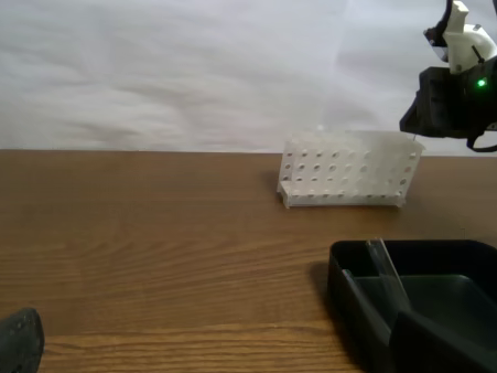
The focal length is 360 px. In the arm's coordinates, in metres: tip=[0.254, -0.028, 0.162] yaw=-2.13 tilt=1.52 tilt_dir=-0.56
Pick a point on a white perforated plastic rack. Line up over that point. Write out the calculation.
White perforated plastic rack: at (345, 169)
Spot straight below the gripper: below the picture
Offset right in the picture ≈ 0.173 m
Offset up in the picture ≈ 0.376 m
Picture right, in the arm's axes = (cos(yaw), sin(yaw)) = (cos(-2.13), sin(-2.13)) = (-0.531, -0.848)
Picture up, in the arm's axes = (-sin(yaw), cos(yaw)) = (0.848, -0.531)
Move = offset right * picture right + offset up * picture up = 0.173 * (-0.531, -0.848) + 0.376 * (0.848, -0.531) = (0.227, -0.346) m
Target = tip + move = (0.254, -0.028) + (0.227, -0.346) = (0.481, -0.374) m
Distance to move = sqrt(0.227^2 + (-0.346)^2) = 0.414 m
Lined up before moving (within 0.02 m)? 0.414 >= 0.02, so no
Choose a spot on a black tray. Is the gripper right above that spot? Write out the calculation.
Black tray: at (470, 290)
Spot straight below the gripper: below the picture
Offset right in the picture ≈ 0.272 m
Offset up in the picture ≈ 0.216 m
Picture right, in the arm's axes = (cos(yaw), sin(yaw)) = (cos(-2.13), sin(-2.13)) = (-0.531, -0.848)
Picture up, in the arm's axes = (-sin(yaw), cos(yaw)) = (0.848, -0.531)
Move = offset right * picture right + offset up * picture up = 0.272 * (-0.531, -0.848) + 0.216 * (0.848, -0.531) = (0.039, -0.345) m
Target = tip + move = (0.254, -0.028) + (0.039, -0.345) = (0.293, -0.373) m
Distance to move = sqrt(0.039^2 + (-0.345)^2) = 0.347 m
Lined up (within 0.02 m)? 0.347 >= 0.02, so no
